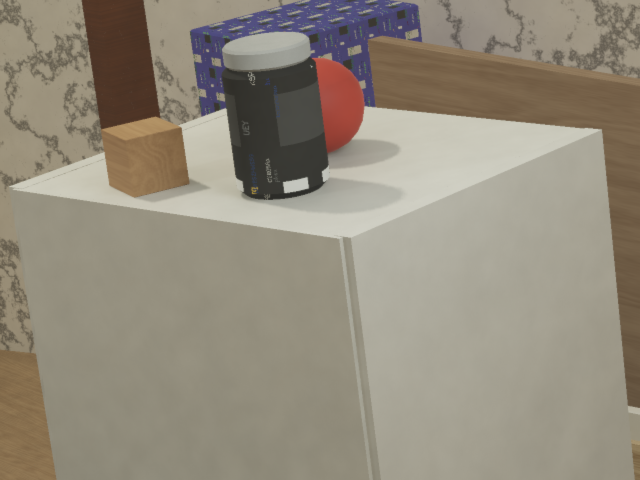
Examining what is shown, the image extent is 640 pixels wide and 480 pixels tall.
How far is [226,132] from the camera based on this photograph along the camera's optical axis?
2.108 metres

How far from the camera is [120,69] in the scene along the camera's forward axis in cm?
367.1

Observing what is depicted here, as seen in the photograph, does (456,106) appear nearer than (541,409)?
No

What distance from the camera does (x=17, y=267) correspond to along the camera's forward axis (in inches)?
238.26

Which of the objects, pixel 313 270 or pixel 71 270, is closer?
pixel 313 270

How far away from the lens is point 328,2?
497.7cm

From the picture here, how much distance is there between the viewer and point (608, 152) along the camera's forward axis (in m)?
2.523

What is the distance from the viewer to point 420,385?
6.055ft

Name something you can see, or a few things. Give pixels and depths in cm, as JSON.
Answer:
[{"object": "jar", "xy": [274, 116], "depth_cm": 186.8}]

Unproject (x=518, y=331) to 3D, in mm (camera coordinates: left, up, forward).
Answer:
(-148, -68, 1921)

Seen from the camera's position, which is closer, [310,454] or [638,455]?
[310,454]

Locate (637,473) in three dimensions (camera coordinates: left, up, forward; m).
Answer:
(-0.291, -0.214, 2.354)

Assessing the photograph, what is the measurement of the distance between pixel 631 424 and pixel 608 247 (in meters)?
0.401

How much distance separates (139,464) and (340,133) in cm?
30.3

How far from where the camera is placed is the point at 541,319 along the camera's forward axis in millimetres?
1940

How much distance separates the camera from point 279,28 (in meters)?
4.799

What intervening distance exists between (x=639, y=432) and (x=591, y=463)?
35.2 centimetres

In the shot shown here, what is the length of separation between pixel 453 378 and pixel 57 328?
343mm
